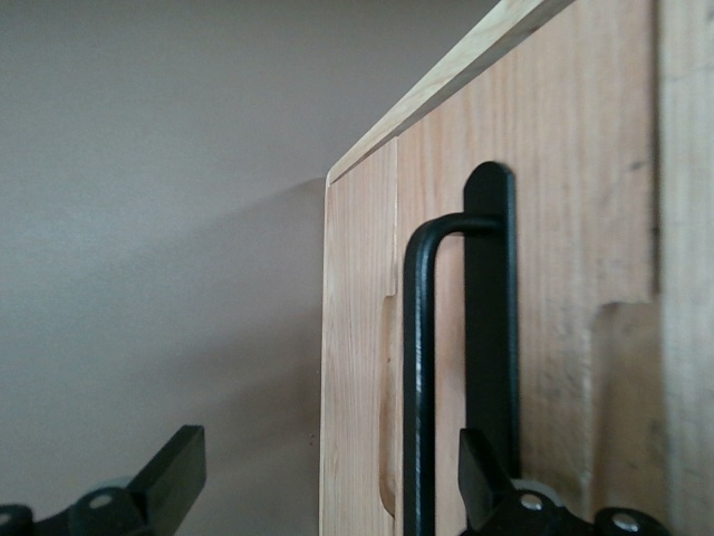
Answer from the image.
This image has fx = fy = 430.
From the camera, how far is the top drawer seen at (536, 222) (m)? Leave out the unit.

0.13

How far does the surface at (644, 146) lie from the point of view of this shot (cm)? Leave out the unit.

10

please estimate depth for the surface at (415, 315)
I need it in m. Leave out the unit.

0.14

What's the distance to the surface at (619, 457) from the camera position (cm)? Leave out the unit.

11

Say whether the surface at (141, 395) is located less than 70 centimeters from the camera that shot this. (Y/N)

Y

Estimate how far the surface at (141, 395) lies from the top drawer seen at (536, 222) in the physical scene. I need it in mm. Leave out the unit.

325

